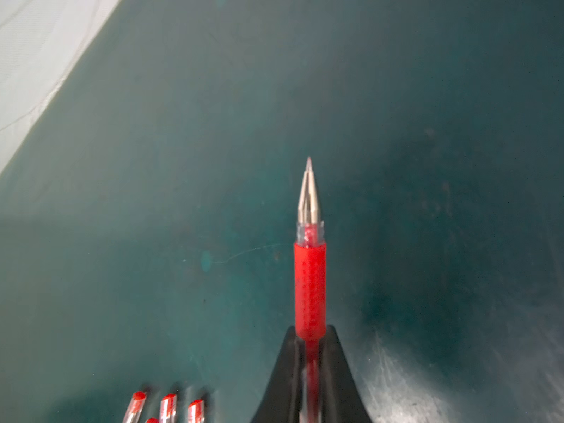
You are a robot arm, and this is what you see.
**how much further back is pixel <88, 175> compared to the uncapped pen at pixel <309, 285>
Report lengths in millimetres. Digits only.**
251

**how much further back is pixel <226, 304> compared to pixel <427, 279>
Report lengths in millimetres. Digits only.**
69

**how much further back is pixel <217, 89> compared to pixel <370, 371>
Report lengths in millimetres. Digits only.**
98

